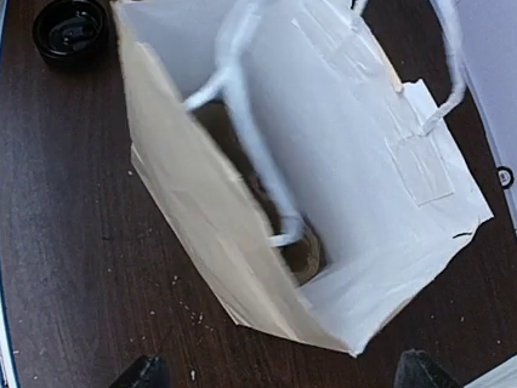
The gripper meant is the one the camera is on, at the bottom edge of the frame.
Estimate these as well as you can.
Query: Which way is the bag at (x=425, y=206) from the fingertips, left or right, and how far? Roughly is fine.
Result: 0.08 meters right
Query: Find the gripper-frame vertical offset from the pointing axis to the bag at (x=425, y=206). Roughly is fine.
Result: 0.03 meters down
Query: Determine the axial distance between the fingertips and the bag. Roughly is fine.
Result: 0.14 meters
